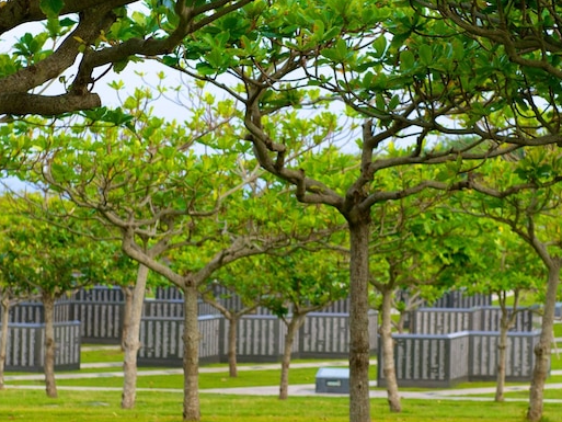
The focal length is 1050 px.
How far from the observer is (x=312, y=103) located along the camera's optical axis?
13.5 meters

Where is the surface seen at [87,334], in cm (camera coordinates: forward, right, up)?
(4361, -800, -512)

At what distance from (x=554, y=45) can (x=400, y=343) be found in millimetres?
23208

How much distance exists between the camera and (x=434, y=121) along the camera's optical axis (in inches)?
432

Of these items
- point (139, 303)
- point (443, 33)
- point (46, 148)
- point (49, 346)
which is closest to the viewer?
point (443, 33)

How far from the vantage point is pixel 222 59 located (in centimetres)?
932

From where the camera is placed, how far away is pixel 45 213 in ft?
60.0

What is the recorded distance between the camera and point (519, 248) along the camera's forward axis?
909 inches

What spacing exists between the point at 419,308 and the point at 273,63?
27.5 metres

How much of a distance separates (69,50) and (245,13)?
8.39 ft

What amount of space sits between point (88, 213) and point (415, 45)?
1005 centimetres

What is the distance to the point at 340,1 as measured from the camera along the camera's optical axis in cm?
948

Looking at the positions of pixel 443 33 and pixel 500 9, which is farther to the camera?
pixel 443 33

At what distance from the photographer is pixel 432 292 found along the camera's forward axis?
2612 cm

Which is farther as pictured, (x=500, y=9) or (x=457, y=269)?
(x=457, y=269)

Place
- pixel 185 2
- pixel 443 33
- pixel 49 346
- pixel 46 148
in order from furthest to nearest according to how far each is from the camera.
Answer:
pixel 49 346 > pixel 46 148 > pixel 443 33 > pixel 185 2

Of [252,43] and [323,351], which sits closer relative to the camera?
[252,43]

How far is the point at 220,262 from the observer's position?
17.3 metres

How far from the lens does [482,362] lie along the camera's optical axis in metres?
32.5

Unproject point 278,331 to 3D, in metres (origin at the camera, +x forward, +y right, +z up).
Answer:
(37.96, -0.08, -4.36)

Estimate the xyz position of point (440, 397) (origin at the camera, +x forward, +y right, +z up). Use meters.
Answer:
(28.05, 4.30, -5.01)

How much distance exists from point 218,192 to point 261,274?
916 centimetres

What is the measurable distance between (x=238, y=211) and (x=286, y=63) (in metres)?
6.85
